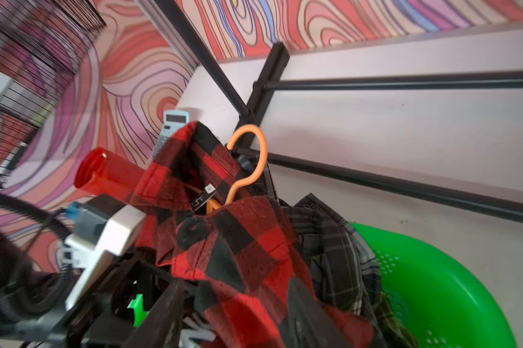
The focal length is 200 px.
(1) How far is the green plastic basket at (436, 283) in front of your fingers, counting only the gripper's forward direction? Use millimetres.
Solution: 59 mm
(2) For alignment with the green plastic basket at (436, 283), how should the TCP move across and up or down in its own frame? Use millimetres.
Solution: 169 mm to the right, 74 mm down
